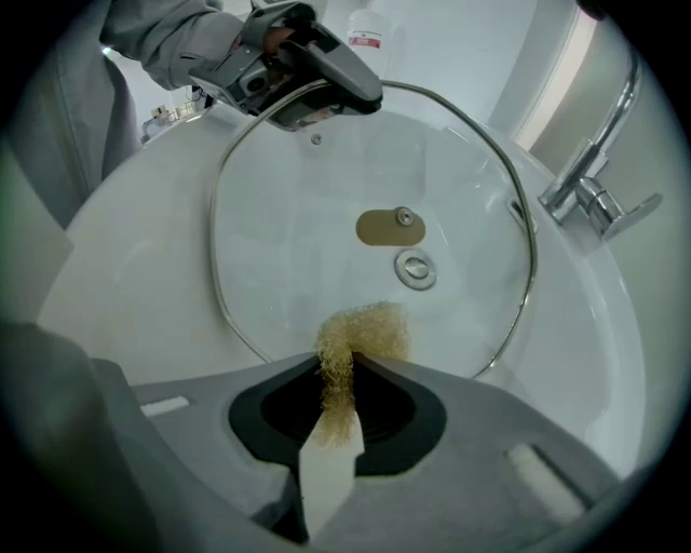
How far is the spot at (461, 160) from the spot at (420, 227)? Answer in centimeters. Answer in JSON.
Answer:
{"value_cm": 13.7}
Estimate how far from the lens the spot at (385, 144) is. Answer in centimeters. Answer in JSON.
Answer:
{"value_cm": 28.6}
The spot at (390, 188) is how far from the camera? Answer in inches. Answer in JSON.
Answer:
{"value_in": 11.4}
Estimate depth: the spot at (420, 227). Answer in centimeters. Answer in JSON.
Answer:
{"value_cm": 25.3}
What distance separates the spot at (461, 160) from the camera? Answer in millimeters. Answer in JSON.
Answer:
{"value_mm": 201}
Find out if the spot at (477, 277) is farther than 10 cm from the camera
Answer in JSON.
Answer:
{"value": true}
